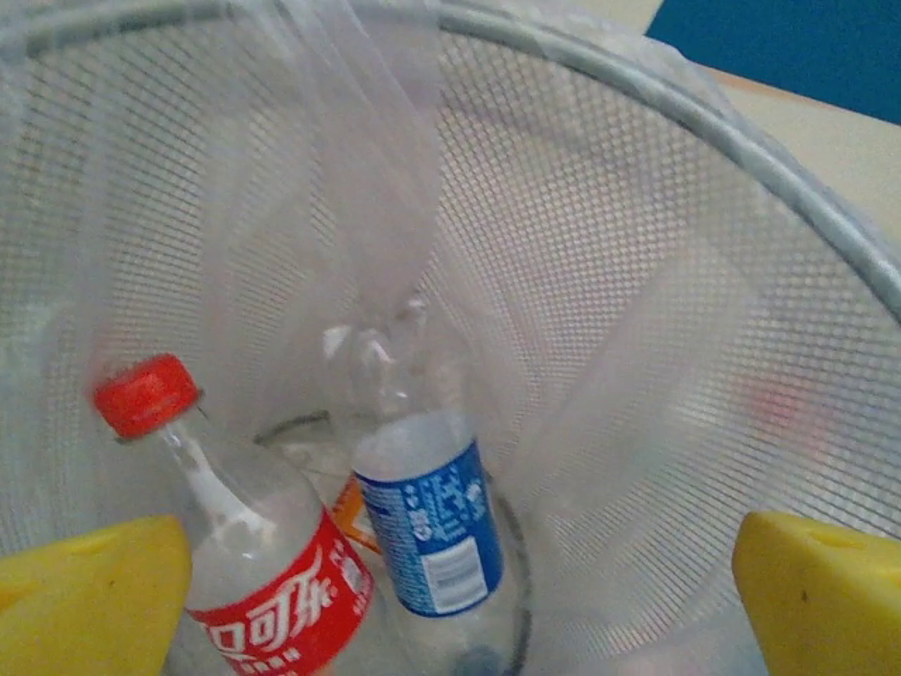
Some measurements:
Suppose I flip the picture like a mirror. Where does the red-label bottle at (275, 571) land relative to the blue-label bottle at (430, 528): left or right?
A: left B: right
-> B: right
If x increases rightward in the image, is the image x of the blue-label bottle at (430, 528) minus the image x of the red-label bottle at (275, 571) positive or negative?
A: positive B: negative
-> A: positive
